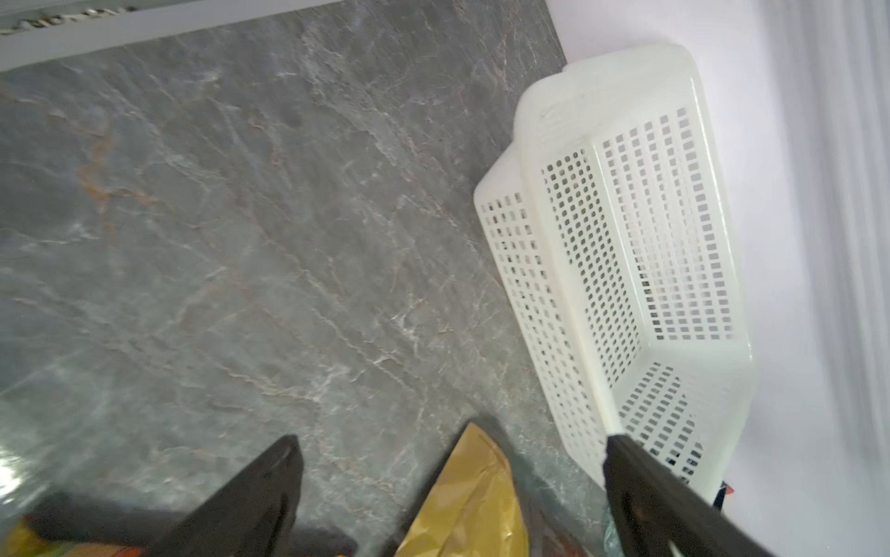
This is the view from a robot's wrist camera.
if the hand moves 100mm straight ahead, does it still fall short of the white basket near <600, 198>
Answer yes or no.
yes

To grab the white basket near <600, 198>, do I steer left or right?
right

